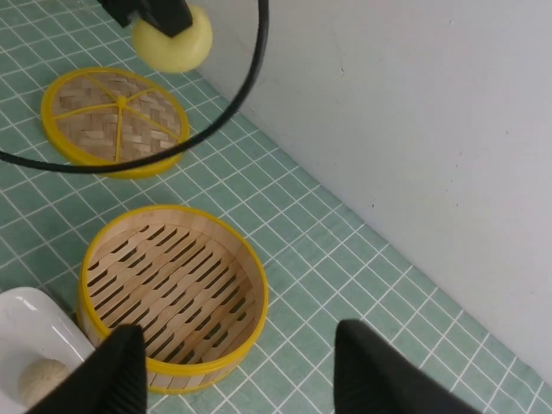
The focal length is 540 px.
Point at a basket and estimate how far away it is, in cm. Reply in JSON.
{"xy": [173, 280], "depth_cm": 66.9}
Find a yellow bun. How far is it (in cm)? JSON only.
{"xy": [173, 55], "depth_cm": 40.0}
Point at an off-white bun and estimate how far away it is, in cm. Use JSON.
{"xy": [47, 372], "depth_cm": 54.4}
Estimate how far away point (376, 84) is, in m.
0.76
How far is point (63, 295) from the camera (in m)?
0.65
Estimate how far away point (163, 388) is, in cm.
59.5
